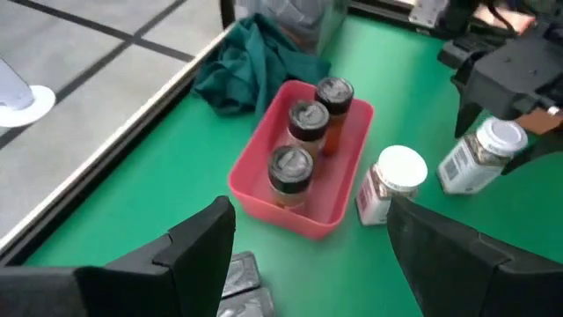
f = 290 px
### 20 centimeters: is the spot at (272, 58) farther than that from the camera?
yes

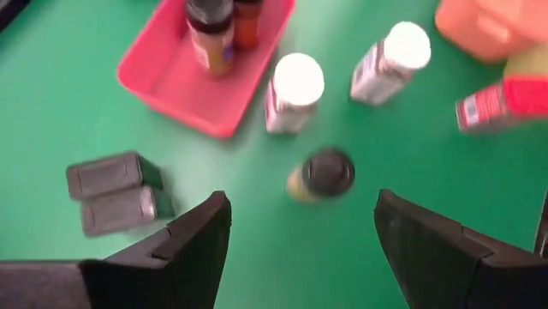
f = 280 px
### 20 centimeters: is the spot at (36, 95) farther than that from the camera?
yes

